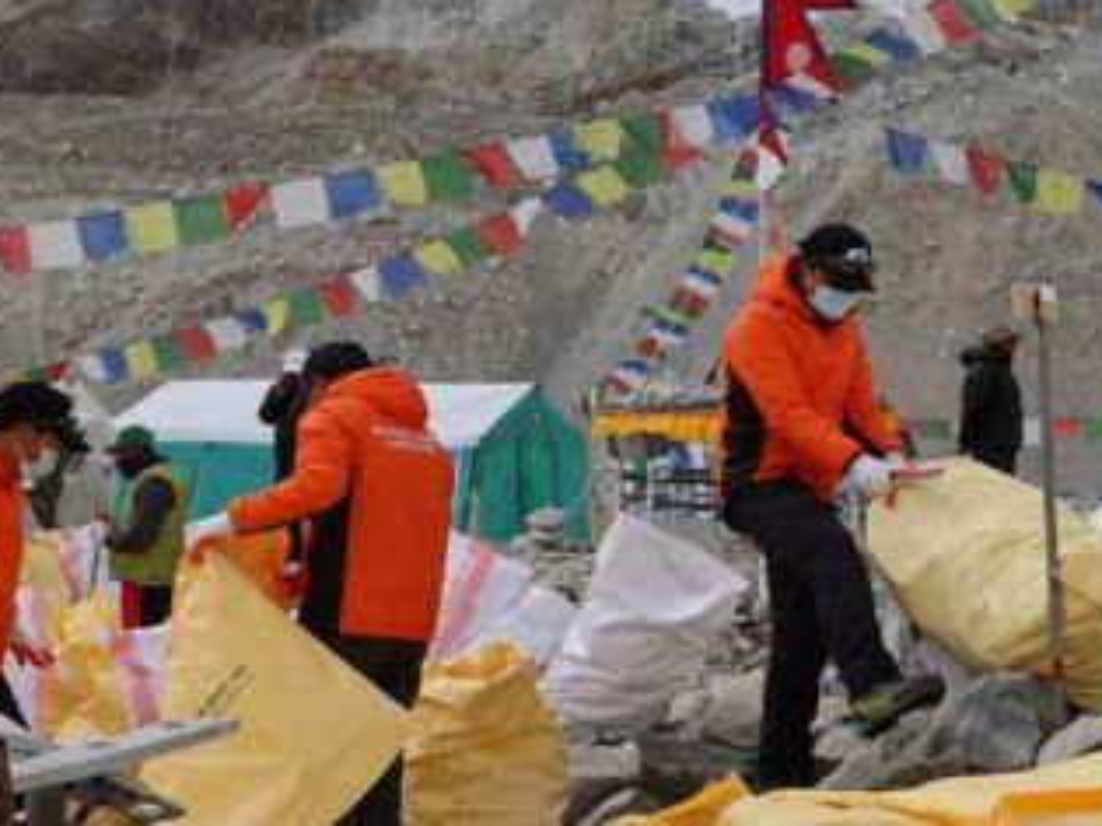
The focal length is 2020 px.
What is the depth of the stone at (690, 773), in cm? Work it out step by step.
Edges: (638, 760), (748, 770)
Actual size ≈ 33.0 cm
Size in the image = √((748 − 638)² + (770 − 760)²) = 110 px
Depth = focal length × actual size / size in the image = 2020 × 33.0 / 110 = 606.0 cm
